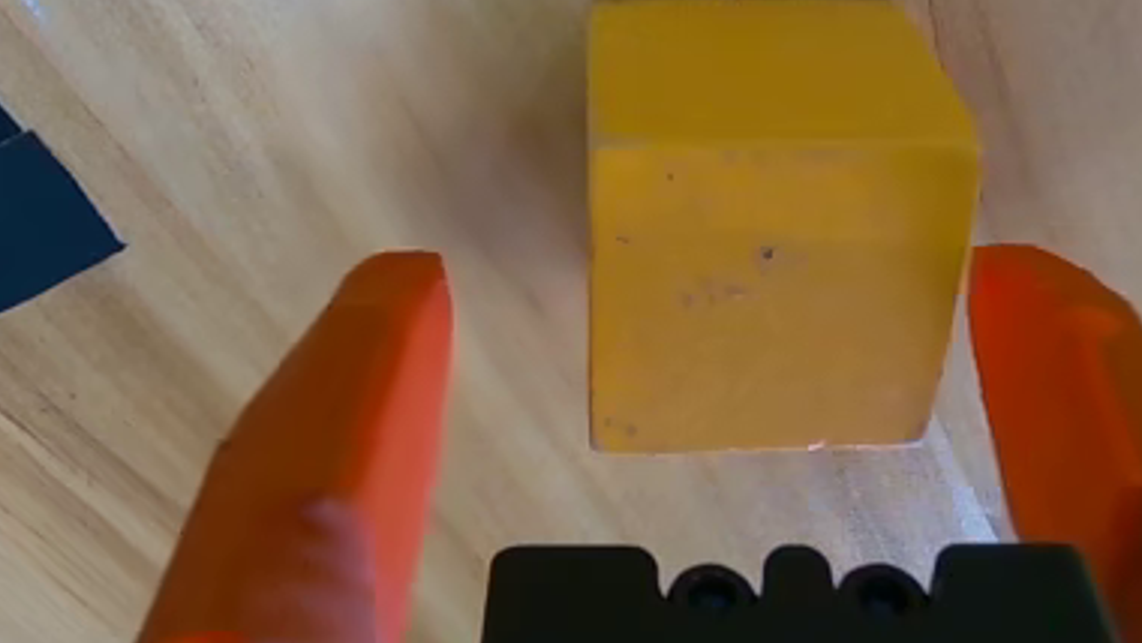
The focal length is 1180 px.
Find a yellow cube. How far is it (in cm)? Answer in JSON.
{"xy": [779, 139], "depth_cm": 11.4}
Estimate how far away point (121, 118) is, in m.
0.148
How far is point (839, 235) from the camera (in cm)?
11.9
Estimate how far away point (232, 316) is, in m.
0.165
